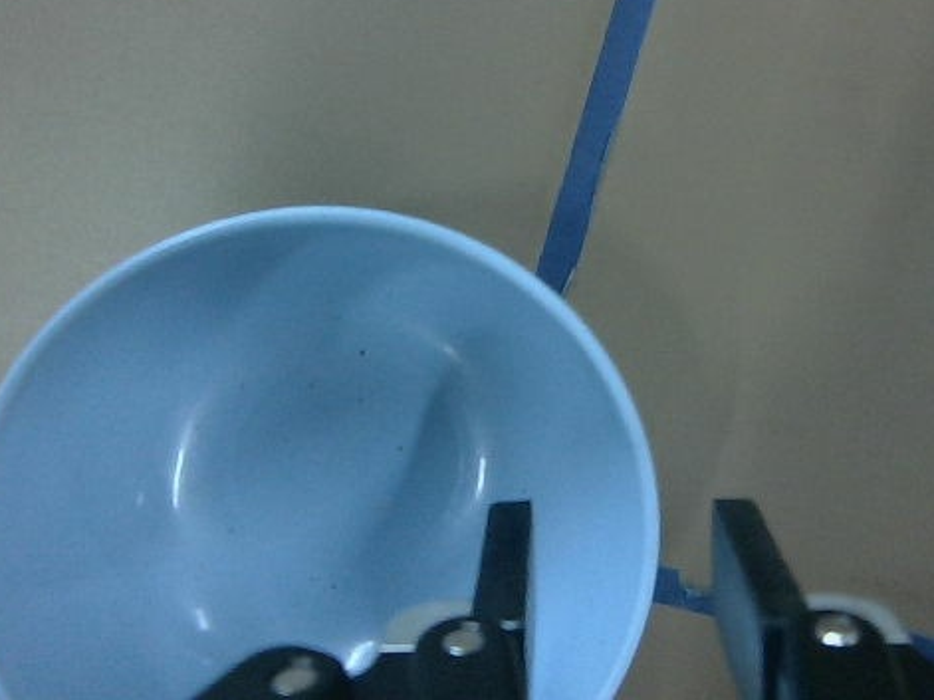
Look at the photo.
so is the blue bowl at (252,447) left of the tool tip or what
Yes
How far forward until the jaws are level with the blue bowl?
Approximately 0.063 metres.
